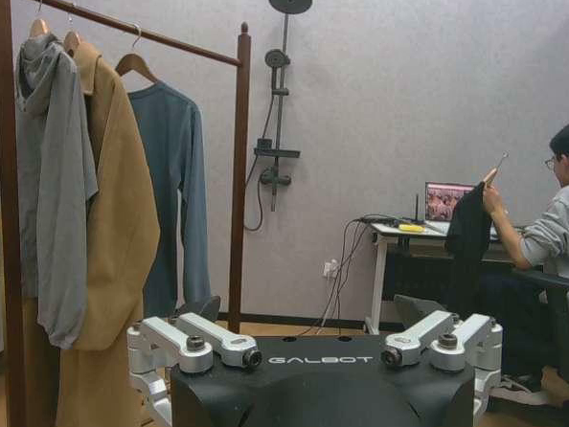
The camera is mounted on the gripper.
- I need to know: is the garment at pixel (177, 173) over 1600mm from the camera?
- no
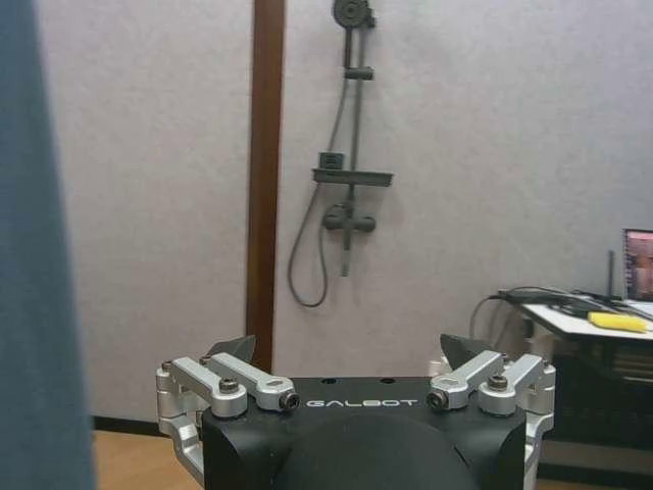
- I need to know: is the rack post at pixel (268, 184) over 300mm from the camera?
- yes
